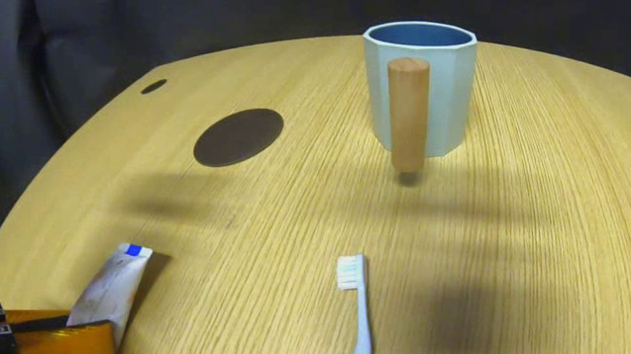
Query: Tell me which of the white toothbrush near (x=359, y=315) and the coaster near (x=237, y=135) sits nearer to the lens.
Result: The white toothbrush
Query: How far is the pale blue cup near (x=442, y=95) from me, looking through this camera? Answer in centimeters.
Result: 20.5 centimeters
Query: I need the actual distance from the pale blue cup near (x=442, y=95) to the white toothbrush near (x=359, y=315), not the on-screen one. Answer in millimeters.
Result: 173 millimeters
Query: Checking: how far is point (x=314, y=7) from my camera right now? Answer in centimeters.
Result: 46.9 centimeters
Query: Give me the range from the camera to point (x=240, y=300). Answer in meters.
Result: 0.184 meters
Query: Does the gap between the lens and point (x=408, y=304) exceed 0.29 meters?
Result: No
